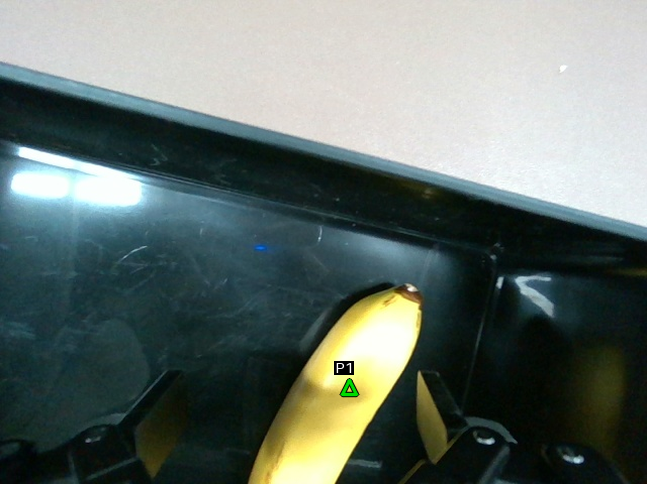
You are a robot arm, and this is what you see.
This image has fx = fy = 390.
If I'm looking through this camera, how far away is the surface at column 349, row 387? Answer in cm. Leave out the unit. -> 16.6
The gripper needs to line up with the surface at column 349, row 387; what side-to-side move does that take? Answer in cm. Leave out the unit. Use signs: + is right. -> 2.0
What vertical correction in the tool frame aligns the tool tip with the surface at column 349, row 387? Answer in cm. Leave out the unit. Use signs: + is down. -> -0.2
